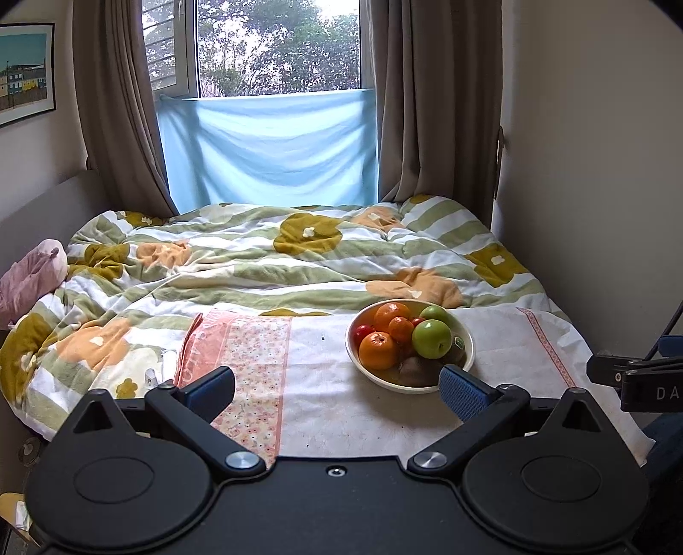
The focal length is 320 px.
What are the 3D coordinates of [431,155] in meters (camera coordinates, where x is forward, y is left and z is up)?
(1.263, -0.418, 0.622)

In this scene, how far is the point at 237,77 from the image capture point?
1.289 meters

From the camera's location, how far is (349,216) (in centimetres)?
134.8

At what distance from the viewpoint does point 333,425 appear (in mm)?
384

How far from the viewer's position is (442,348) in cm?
40.3

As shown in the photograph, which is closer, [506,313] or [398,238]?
[506,313]

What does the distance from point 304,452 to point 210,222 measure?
122.7 centimetres

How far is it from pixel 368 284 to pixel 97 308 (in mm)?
888

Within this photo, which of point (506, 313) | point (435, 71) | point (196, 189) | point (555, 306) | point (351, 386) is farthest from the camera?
point (196, 189)

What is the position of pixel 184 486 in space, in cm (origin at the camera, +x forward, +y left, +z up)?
(4.9, 3.0, -3.7)

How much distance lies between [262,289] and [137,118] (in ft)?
3.741

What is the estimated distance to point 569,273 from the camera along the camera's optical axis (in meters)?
0.952

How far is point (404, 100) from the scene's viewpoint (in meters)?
1.146

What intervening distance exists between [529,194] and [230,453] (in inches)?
57.77

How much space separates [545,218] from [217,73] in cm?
170.0

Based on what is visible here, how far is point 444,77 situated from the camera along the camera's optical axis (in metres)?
1.082

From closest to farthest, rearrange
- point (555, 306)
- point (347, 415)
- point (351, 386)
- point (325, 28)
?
point (347, 415) < point (351, 386) < point (555, 306) < point (325, 28)

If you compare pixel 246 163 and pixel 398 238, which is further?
pixel 246 163

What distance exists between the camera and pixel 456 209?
1222mm

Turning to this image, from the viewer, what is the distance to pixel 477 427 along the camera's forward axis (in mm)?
73

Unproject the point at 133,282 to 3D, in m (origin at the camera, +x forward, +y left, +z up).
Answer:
(0.977, 0.729, 0.049)

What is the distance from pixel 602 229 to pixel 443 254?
583mm

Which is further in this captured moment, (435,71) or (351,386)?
(435,71)
